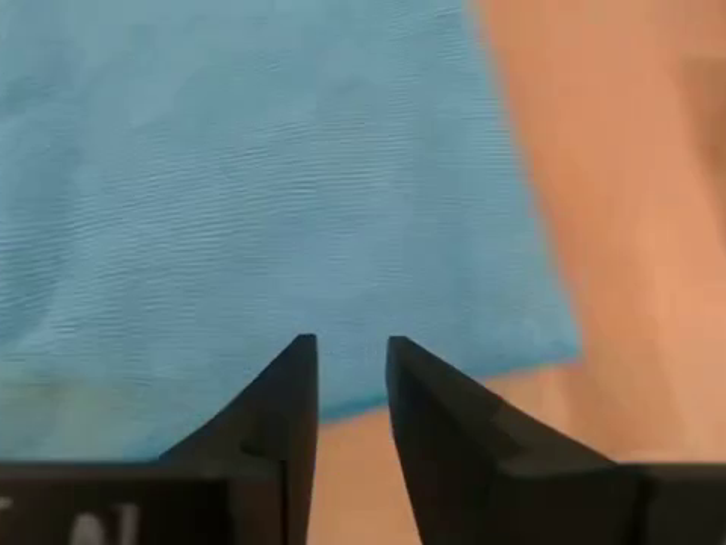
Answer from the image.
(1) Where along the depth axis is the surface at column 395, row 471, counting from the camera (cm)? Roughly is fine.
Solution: 17 cm.
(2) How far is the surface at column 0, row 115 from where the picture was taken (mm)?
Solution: 162 mm.
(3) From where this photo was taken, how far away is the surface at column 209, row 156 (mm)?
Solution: 178 mm.
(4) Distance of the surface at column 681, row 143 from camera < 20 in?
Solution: Yes.
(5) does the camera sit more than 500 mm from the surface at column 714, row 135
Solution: No.
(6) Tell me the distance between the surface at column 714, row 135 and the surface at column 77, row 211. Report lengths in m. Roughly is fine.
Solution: 0.28 m.
